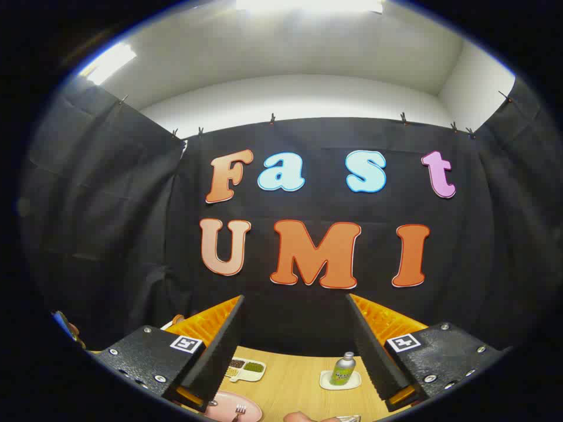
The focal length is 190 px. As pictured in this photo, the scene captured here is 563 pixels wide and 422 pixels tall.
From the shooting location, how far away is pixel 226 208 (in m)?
0.955

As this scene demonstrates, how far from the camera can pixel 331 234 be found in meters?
0.777

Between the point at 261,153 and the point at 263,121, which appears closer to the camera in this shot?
the point at 261,153

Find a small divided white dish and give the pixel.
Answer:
(246,369)

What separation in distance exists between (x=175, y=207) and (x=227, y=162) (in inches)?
16.71

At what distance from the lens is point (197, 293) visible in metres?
0.880

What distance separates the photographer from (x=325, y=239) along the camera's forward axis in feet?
2.553

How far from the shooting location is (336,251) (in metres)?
0.751

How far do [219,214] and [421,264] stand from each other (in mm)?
1007

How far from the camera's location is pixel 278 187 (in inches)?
35.94

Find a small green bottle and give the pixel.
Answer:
(343, 370)

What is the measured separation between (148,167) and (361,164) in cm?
115.5

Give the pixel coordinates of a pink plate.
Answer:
(246, 403)

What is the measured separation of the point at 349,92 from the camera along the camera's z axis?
45.74 inches

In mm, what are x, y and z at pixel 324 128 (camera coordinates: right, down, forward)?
(227, -528, 951)

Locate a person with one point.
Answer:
(298, 417)

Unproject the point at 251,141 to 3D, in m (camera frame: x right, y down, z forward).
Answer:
(-0.183, -0.467, 1.054)

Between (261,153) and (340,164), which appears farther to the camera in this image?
(261,153)

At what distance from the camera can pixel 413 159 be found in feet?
2.522

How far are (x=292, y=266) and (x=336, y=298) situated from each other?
24.3 cm

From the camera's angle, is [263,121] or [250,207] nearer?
[250,207]
